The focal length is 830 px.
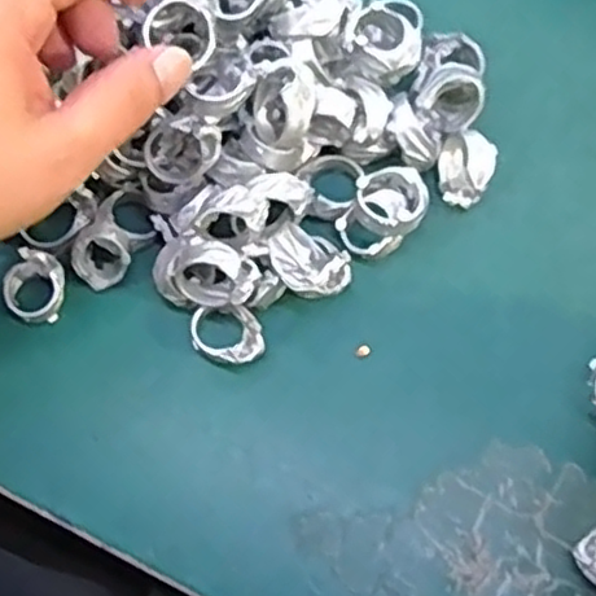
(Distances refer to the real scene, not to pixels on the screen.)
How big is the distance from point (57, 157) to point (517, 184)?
0.192 m

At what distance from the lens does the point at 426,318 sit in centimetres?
33.1

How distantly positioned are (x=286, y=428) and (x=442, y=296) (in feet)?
0.270

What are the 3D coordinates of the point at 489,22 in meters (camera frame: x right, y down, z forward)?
(0.083, -0.120, 0.377)

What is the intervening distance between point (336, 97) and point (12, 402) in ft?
0.563

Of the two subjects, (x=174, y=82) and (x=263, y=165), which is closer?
(x=174, y=82)

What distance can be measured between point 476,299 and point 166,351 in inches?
4.89

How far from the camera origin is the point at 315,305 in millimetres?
330

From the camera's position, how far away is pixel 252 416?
314mm

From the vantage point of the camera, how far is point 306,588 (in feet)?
0.971

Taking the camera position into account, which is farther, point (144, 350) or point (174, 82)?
point (144, 350)

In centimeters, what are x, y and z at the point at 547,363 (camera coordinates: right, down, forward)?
(9.5, 2.5, 32.4)

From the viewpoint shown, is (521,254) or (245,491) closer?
(245,491)

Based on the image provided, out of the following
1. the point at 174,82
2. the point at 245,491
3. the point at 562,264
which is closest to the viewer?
the point at 174,82

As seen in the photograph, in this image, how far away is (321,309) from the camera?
0.330m

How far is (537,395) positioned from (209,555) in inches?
5.42

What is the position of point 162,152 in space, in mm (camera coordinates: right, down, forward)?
(-53, -57, 324)

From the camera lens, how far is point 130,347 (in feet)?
1.055

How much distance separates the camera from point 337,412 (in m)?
0.315

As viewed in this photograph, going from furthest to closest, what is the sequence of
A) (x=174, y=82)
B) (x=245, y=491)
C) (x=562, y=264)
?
(x=562, y=264) → (x=245, y=491) → (x=174, y=82)

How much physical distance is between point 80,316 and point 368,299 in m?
0.114

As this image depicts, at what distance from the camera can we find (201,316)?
32.3cm

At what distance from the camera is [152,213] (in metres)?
0.323
